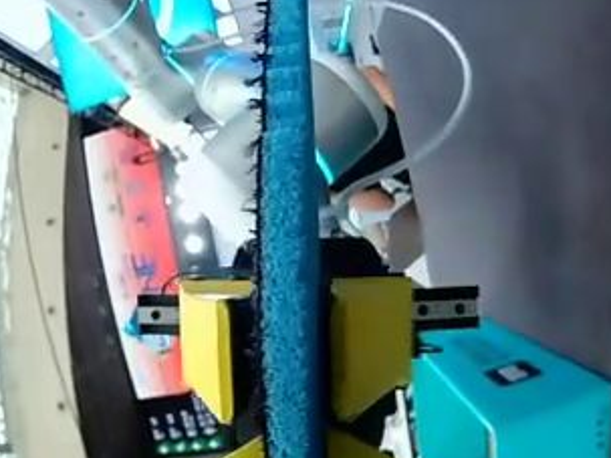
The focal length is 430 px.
What's the z-distance of the point at (31,182) from the camera?
[A] 7.5 ft
[B] 16.0 ft
B

What's the distance from my viewpoint to the point at (146,216)?
[A] 36.3 ft
[B] 67.7 ft
[C] 19.5 ft
[D] 126.3 ft
C

Taking depth into account, what's the distance between the point at (495,138) and the point at (495,41)?
[A] 0.8 ft
[B] 0.1 ft
[C] 0.4 ft
[D] 0.2 ft
C

